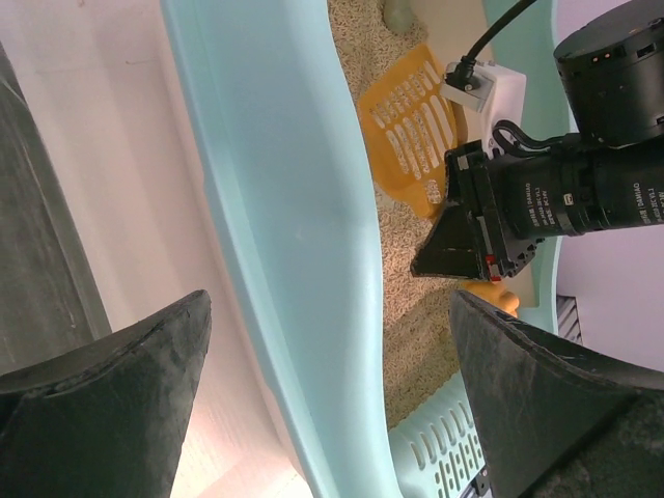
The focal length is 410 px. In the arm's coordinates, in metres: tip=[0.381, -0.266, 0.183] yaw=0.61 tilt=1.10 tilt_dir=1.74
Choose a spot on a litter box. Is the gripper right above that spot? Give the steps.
Litter box: pixel (271, 134)
Spot straight below the gripper: (174, 289)
Gap right in the picture ≈ 0.001 m
Gap up in the picture ≈ 0.074 m
Picture right, in the arm's axes = (cos(yaw), sin(yaw)) = (cos(0.61), sin(0.61)) = (0.820, 0.573)
Picture up, in the arm's axes = (-sin(yaw), cos(yaw)) = (-0.573, 0.820)
Move = gap right × picture right + gap up × picture up = 0.001 × (0.820, 0.573) + 0.074 × (-0.573, 0.820) = (-0.042, 0.061) m
Goal = tip + move = (0.381, -0.266) + (-0.042, 0.061) = (0.339, -0.205) m
Length of the move = √((-0.042)² + 0.061²) = 0.074 m
Lined up (within 0.02 m)? 0.074 ≥ 0.02, so no
